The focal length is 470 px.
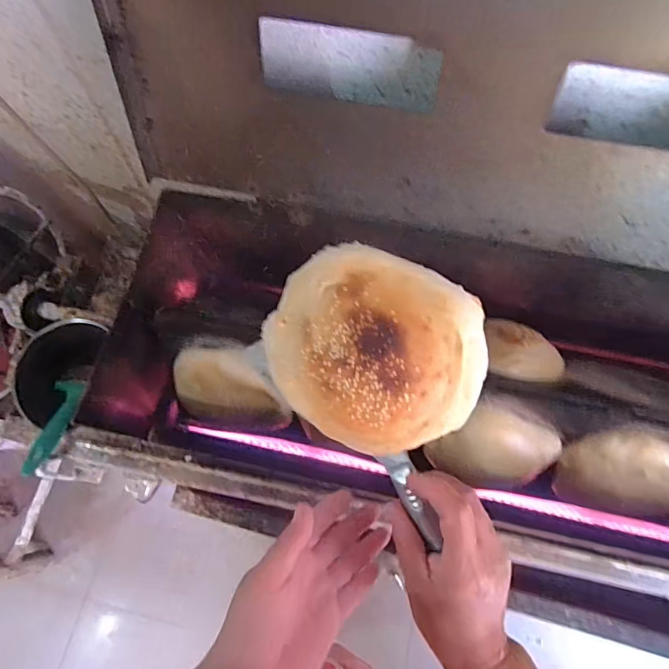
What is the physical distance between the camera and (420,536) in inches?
13.04

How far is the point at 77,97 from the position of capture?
0.60 meters

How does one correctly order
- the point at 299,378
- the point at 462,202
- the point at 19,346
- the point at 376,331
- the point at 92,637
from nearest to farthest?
the point at 376,331
the point at 299,378
the point at 462,202
the point at 19,346
the point at 92,637

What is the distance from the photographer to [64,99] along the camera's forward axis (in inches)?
23.80

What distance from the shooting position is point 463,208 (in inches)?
18.68

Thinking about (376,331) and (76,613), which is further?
(76,613)

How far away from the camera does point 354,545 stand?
14.99 inches

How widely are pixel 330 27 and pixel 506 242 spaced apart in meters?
0.27

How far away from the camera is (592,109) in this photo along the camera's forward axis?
0.43m

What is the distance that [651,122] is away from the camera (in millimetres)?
430

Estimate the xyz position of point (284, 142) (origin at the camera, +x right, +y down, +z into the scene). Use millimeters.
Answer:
(-51, -193, 474)

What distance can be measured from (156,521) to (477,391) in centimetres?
120.0

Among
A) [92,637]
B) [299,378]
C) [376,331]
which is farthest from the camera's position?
[92,637]

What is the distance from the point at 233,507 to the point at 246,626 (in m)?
0.42

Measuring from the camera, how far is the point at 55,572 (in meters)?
1.20

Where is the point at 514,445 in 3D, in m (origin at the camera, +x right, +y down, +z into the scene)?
(0.184, 0.113, 0.481)

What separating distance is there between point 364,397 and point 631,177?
0.32 m

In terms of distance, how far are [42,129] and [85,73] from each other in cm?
16.7

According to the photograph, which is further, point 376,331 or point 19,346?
point 19,346

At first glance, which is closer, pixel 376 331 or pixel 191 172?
pixel 376 331

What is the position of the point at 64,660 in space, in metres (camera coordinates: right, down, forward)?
(-0.645, 0.780, 1.124)

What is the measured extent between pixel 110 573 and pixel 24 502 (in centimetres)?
29.8

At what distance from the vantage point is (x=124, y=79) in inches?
17.55
